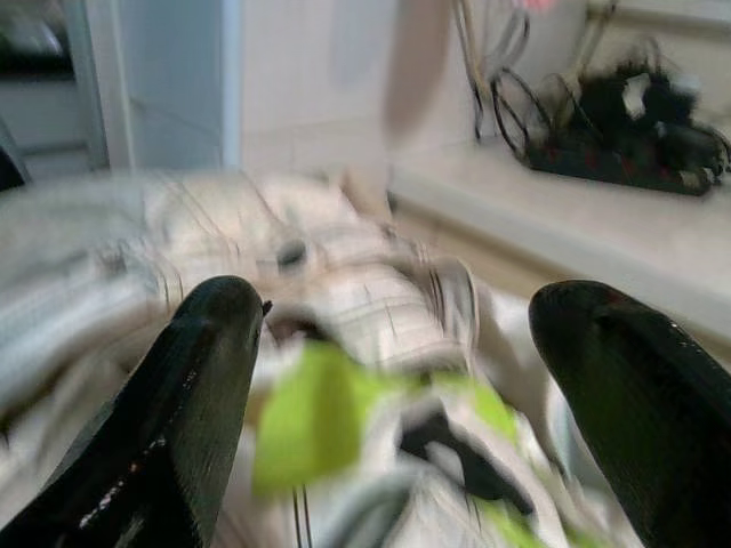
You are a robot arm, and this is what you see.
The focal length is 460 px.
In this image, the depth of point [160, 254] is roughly 0.204 metres.
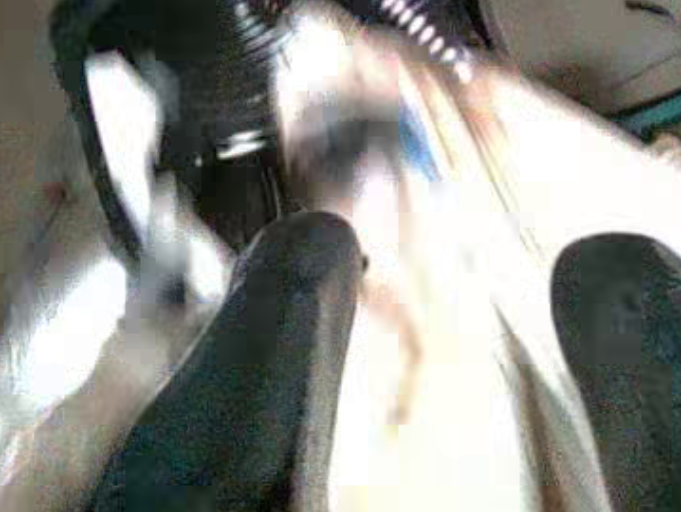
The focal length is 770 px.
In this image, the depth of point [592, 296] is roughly 0.084 metres.
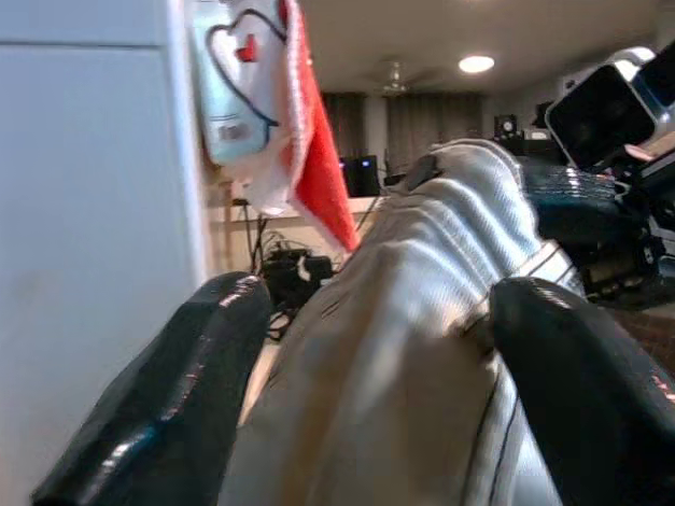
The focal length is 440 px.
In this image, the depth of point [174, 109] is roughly 0.287 metres.
